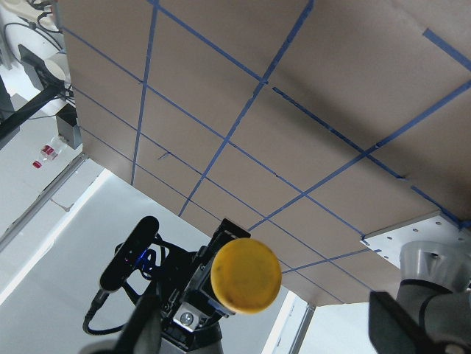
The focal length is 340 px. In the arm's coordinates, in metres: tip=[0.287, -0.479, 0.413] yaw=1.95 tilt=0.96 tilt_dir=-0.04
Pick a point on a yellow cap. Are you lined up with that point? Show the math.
Yellow cap: at (245, 275)
Where the gripper would land if lowered straight down: (266, 295)
Error right in the picture ≈ -0.014 m
Error up in the picture ≈ 0.000 m
Picture right, in the arm's axes = (cos(yaw), sin(yaw)) = (cos(1.95), sin(1.95)) = (-0.370, 0.929)
Picture up, in the arm's axes = (-sin(yaw), cos(yaw)) = (-0.929, -0.370)
Move = error right · picture right + error up · picture up = -0.014 · (-0.370, 0.929) + 0.000 · (-0.929, -0.370) = (0.005, -0.013) m
New position = tip + move = (0.287, -0.479) + (0.005, -0.013) = (0.292, -0.492) m
Distance to move = √(0.005² + (-0.013)²) = 0.014 m
Lined up (within 0.02 m)? 0.014 < 0.02, so yes
